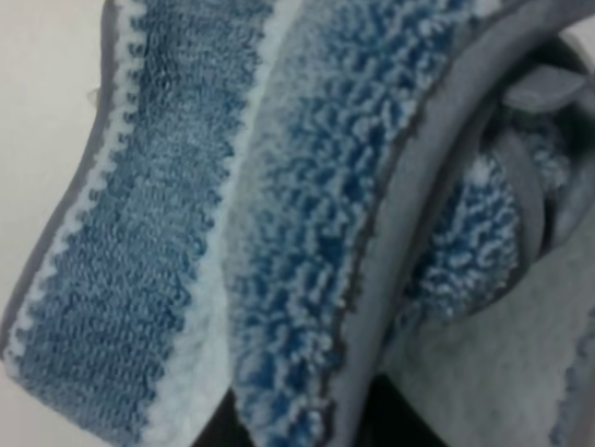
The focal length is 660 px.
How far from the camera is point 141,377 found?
20.6 cm

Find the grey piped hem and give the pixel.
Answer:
(413,174)

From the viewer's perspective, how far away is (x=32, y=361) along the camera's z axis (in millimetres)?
209

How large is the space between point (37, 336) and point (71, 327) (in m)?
0.011

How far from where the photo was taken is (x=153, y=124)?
0.223 meters

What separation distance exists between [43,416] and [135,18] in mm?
148

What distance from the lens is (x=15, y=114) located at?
24.8cm

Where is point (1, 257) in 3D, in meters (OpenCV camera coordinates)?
(-0.111, 0.013, 0.246)

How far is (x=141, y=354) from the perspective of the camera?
0.206m

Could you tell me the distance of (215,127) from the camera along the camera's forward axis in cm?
21.7

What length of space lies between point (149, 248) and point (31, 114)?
0.263 ft

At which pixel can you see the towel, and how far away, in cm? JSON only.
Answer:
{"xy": [139, 250], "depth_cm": 21.2}

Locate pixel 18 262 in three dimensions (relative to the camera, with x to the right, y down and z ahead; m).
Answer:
(-0.105, 0.015, 0.246)

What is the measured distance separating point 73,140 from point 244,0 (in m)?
0.082

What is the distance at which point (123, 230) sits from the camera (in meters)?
0.215

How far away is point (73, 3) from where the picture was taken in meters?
0.247
